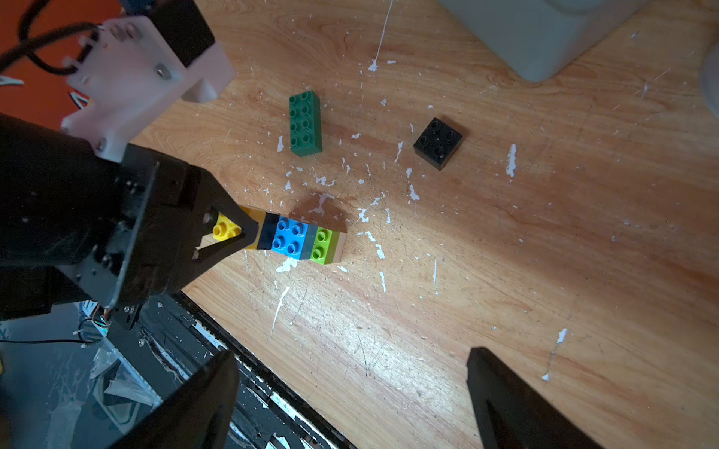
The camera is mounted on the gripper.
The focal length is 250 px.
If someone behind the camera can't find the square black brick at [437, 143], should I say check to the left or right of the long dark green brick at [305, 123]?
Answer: Right.
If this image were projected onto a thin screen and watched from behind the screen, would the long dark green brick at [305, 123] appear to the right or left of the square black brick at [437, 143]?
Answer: Right.
